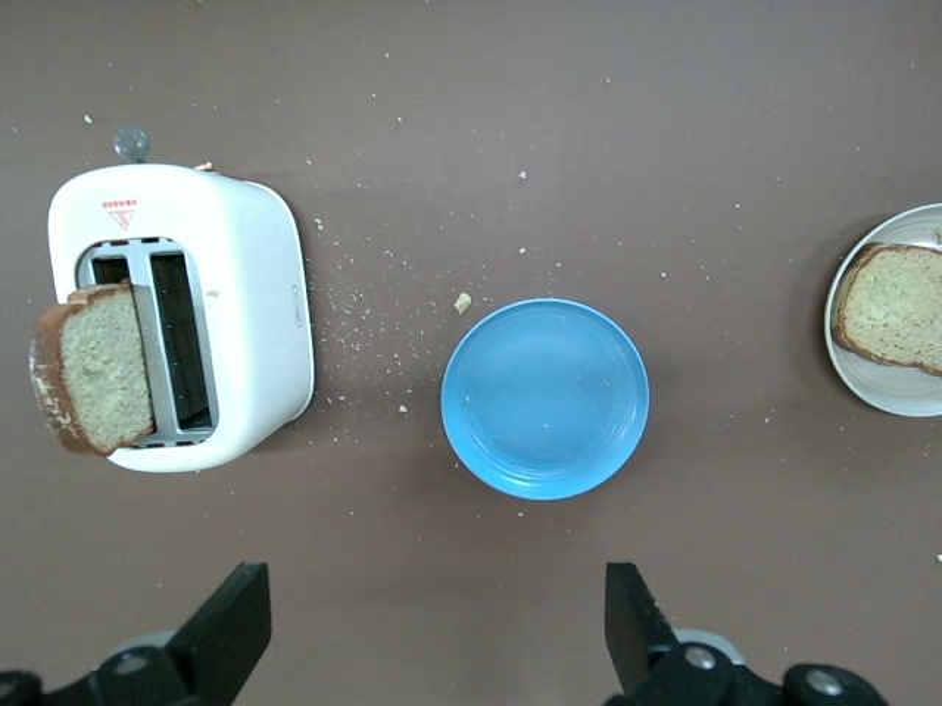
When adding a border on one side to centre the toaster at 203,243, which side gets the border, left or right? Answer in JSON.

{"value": "left"}

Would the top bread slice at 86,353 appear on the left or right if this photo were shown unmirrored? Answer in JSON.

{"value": "left"}

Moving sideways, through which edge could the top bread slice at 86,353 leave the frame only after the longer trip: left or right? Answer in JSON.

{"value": "right"}

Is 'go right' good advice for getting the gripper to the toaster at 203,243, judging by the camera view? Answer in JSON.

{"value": "no"}

